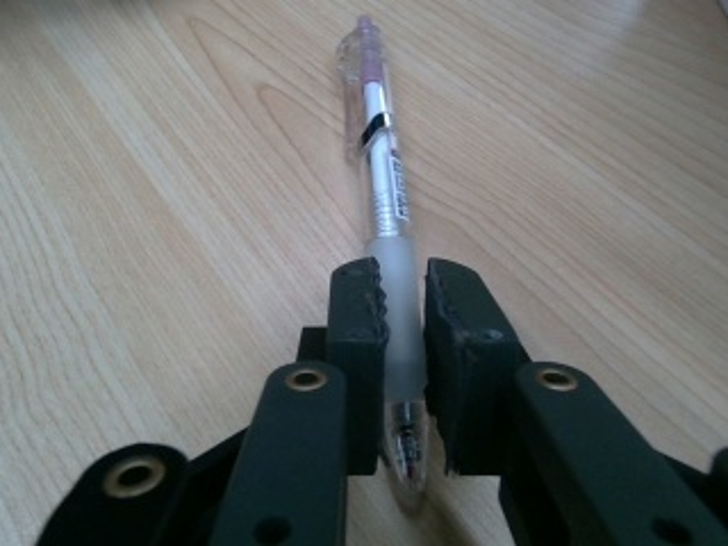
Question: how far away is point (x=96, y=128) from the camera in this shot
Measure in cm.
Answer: Approx. 15.0cm

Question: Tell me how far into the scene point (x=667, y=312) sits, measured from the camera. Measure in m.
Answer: Approx. 0.116m

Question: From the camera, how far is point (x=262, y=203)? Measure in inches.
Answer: Approx. 5.3in

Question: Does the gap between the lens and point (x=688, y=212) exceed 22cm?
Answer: No

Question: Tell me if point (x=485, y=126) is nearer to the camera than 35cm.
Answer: Yes

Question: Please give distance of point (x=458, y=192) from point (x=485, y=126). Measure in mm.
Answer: Approx. 28mm

